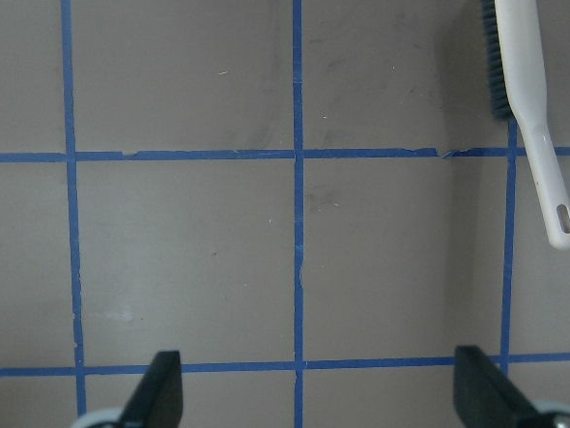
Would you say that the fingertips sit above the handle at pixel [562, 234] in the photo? No
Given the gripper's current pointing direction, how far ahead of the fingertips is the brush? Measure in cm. 29.6cm
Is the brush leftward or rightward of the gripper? Right
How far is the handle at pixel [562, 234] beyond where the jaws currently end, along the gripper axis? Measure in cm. 25.9cm
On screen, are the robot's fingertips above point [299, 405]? Yes
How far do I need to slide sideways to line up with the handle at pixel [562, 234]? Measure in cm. Right: 24.7cm
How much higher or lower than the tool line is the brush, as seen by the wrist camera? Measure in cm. Up: 14.5cm
